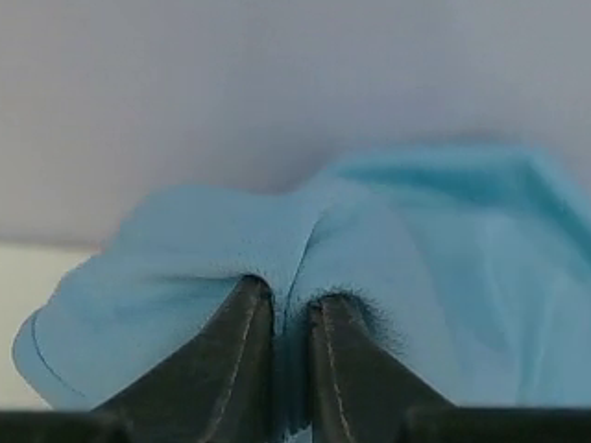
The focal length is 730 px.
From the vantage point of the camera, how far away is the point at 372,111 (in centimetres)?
29.1

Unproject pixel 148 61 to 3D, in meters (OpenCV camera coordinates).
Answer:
(-0.056, -0.061, 0.277)

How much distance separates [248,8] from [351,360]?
18.2cm

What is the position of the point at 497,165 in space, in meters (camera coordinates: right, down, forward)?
(0.078, -0.022, 0.278)

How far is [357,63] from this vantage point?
0.888 ft

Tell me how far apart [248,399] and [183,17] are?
0.193 meters

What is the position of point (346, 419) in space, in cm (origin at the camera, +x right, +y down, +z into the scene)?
(0.6, 2.2, 7.9)

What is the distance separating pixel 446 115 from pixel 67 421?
26.8 centimetres

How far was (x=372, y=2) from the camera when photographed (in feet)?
0.817

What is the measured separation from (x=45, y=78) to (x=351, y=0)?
126mm

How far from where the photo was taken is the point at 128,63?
27.8 cm

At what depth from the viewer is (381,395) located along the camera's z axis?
0.288 feet

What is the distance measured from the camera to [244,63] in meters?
0.275

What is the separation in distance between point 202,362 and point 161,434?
0.025 metres

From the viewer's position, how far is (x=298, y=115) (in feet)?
0.965

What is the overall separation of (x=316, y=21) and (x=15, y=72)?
0.401 feet

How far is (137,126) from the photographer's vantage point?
12.07 inches

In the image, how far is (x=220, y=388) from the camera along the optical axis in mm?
90
